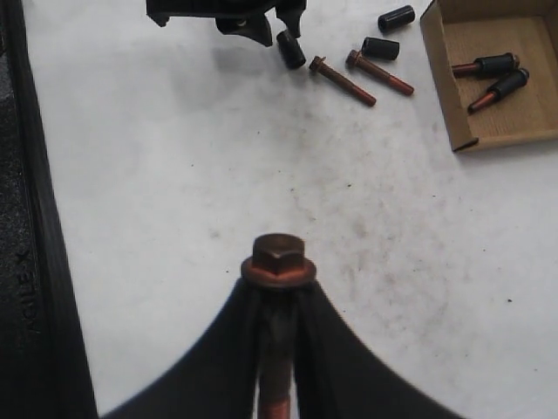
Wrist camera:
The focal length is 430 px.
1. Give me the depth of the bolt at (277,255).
About 106 mm.
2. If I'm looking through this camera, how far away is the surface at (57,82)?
Looks like 385 mm.
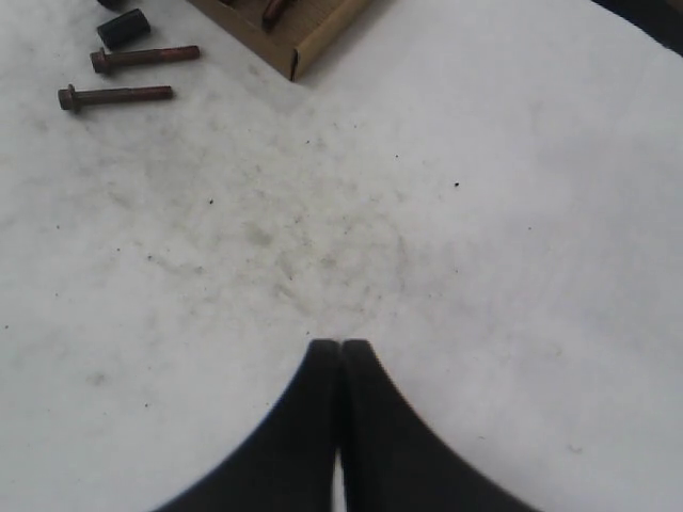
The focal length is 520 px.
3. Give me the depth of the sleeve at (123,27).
About 376 mm.
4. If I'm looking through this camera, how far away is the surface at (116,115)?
Looks like 373 mm.
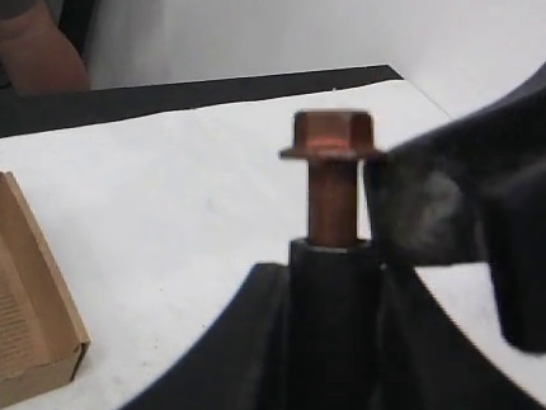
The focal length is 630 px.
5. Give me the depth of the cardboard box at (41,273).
About 426 mm.
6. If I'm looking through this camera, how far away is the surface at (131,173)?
Looks like 565 mm.
